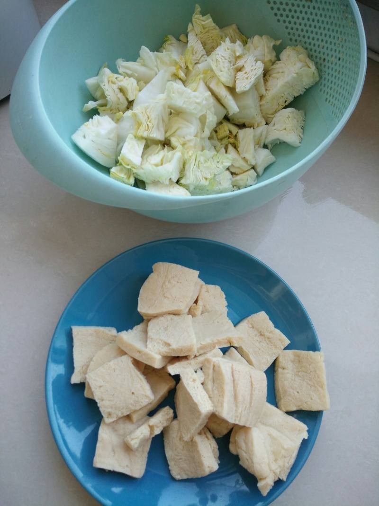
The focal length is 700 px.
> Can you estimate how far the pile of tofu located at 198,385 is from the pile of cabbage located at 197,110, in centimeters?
approx 21.1 cm
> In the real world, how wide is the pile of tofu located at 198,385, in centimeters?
The pile of tofu located at 198,385: about 19.6 cm.
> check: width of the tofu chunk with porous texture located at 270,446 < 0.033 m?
No.
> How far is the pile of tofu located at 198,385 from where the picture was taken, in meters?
0.515 m, roughly.
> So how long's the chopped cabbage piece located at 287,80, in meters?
Probably 0.063 m.
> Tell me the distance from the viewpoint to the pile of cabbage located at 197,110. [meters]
That's 0.547 m.
